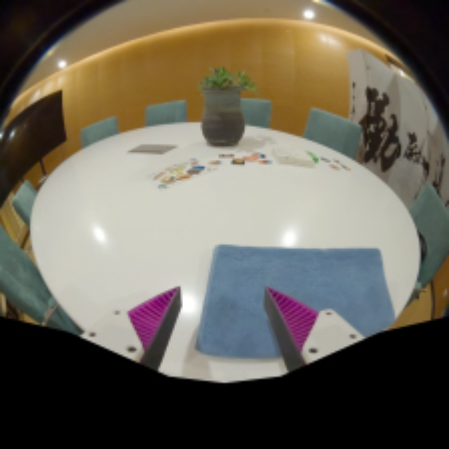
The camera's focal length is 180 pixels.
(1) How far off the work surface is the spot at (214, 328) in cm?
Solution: Approximately 1.9 cm.
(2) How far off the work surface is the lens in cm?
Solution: Approximately 24.4 cm.
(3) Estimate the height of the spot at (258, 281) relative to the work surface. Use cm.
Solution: Approximately 1.6 cm.
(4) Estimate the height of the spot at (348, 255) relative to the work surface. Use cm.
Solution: Approximately 2.0 cm.
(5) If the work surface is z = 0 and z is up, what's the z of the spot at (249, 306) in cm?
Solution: Approximately 1.6 cm.
